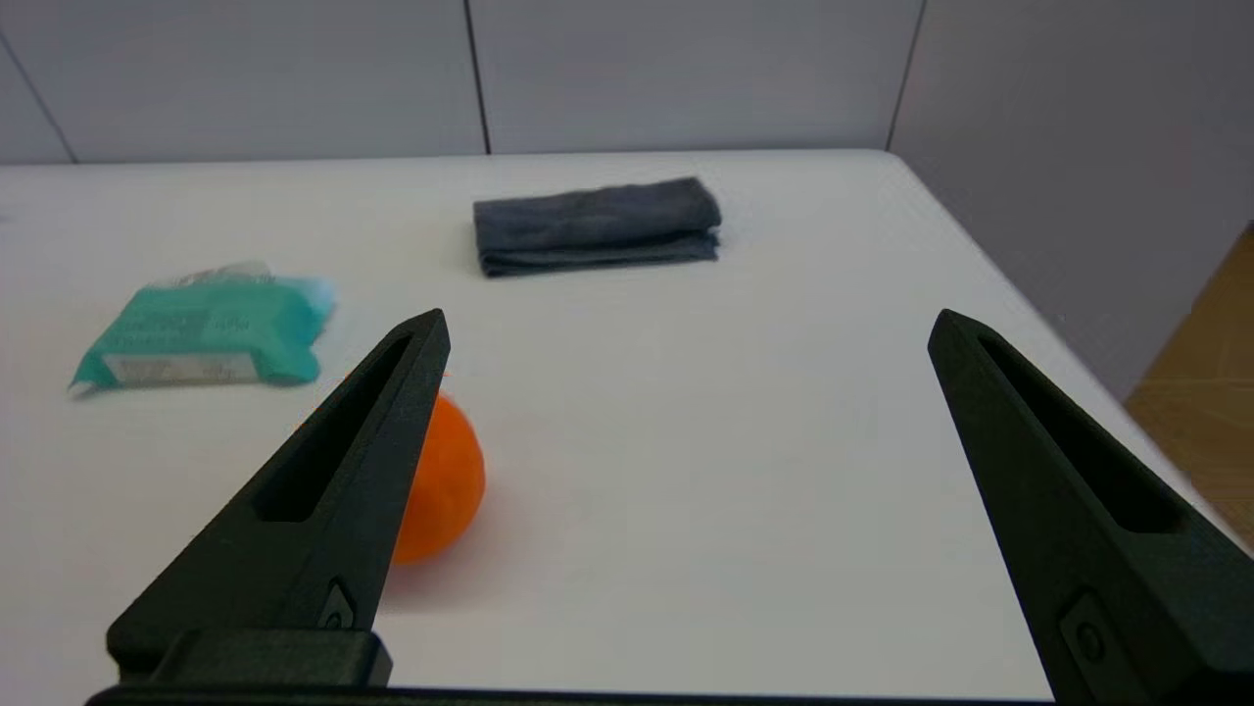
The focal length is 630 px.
Which one is closer to the lens, the orange at (x=446, y=491) or the cloth at (x=647, y=224), in this image? -> the orange
